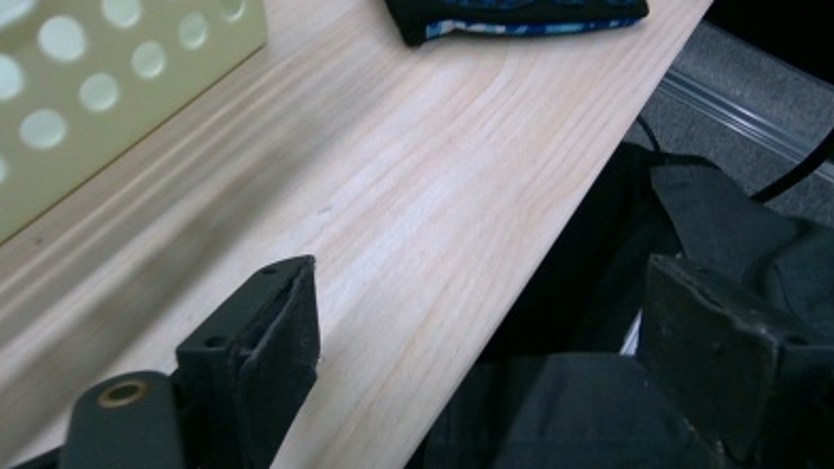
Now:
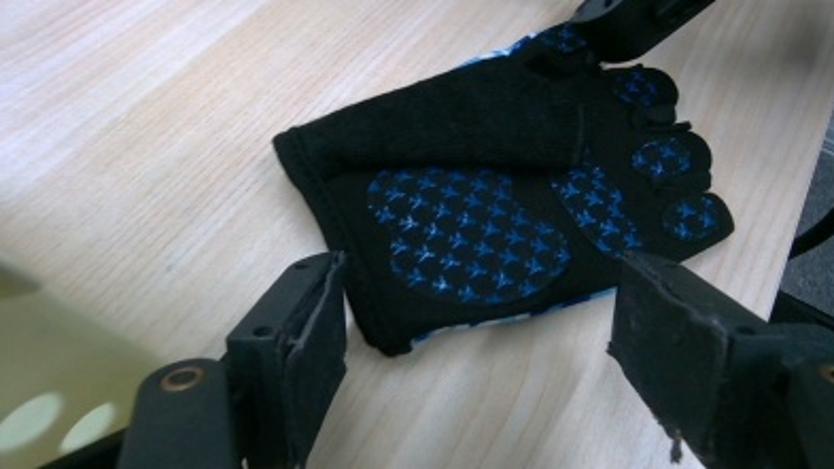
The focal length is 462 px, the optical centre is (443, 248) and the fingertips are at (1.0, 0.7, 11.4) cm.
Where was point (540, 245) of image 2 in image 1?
out of view
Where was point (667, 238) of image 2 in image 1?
[600, 3]
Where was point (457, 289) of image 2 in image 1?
[459, 1]
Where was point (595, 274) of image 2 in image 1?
[550, 11]
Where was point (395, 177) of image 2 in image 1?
out of view
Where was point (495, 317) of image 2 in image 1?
[482, 21]
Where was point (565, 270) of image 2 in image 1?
[531, 4]
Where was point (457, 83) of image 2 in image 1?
out of view
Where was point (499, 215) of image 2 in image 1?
out of view
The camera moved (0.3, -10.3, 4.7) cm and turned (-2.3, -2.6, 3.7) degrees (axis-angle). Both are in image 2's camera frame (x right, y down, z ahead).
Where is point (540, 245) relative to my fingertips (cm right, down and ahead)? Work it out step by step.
Match in image 1: out of view, so can't triangulate
Depth by eye ≈ 11.7 cm
Right of the camera = (x - centre x) · depth / focal length = (540 - 443) · 11.7 / 462 = 2.5 cm
Down from the camera = (y - centre y) · depth / focal length = (245 - 248) · 11.7 / 462 = -0.1 cm
Offset = (right, down, depth) - fingertips = (2.5, -0.1, 11.7) - (1.0, 0.7, 11.4) = (1.5, -0.8, 0.3) cm
Between the fingers? maybe
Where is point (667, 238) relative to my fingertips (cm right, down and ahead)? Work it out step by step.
Match in image 1: (600, 3)
Lens distortion: small
Corrected for the turn = (600, 3) rotated by (2.3, 2.6, -3.7) degrees = (610, -36)
Shift in y = -36 - 238 = -274 px
Pixels from centre = -36 - 248 = -284 px
Depth = (focal length · move down - pixels from centre · move ahead) / shift = (462 · (-10.3) - (-284) · 4.7) / (-274) = (-4758.6 - (-1334.8)) / (-274) = -3423.8 / (-274) = 12.5 cm
Right of the camera = (x - centre x) · depth / focal length = (667 - 443) · 12.5 / 462 = 6.1 cm
Down from the camera = (y - centre y) · depth / focal length = (238 - 248) · 12.5 / 462 = -0.3 cm
Offset = (right, down, depth) - fingertips = (6.1, -0.3, 12.5) - (1.0, 0.7, 11.4) = (5.1, -1.0, 1.1) cm
Between the fingers? no
